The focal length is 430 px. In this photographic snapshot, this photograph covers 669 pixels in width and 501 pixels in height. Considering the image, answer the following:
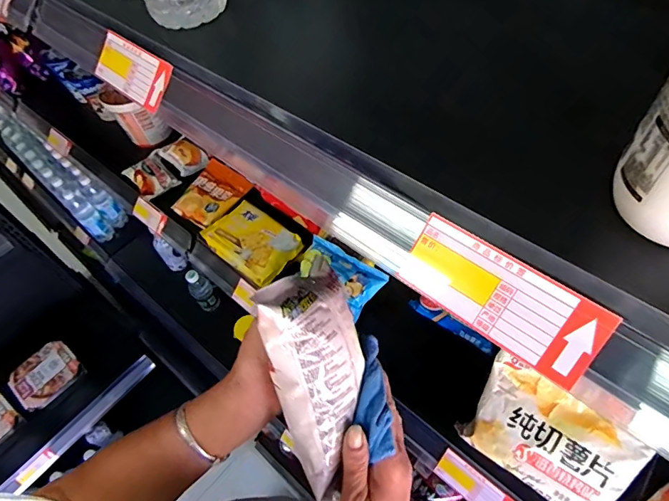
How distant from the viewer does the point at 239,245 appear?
2.151ft

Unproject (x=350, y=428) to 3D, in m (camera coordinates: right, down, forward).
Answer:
(0.013, 0.150, 0.361)

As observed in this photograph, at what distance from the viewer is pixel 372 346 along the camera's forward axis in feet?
1.346

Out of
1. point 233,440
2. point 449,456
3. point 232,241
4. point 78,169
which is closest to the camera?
point 233,440

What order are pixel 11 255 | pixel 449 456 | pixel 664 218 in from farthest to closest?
pixel 11 255 → pixel 449 456 → pixel 664 218

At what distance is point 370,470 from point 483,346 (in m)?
0.269

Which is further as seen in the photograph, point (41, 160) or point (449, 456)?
point (41, 160)

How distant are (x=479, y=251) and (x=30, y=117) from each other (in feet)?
5.862

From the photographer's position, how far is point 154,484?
0.405 metres

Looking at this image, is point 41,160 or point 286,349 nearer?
point 286,349

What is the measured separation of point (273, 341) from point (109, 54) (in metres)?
0.273

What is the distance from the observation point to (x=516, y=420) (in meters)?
0.474

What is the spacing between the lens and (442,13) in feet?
1.297

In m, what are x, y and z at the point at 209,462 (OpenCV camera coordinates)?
(-0.118, 0.200, 0.407)

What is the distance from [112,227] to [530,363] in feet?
5.083

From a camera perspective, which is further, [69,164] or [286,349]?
[69,164]

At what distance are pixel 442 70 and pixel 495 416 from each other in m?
0.375

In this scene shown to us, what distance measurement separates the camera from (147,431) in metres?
0.403

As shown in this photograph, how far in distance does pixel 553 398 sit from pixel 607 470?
8.0cm

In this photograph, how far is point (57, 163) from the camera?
4.545 ft

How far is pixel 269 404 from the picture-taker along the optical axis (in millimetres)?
385

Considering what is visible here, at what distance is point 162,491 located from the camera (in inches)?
16.15

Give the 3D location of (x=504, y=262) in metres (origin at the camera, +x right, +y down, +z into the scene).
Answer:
(0.079, 0.006, 0.199)
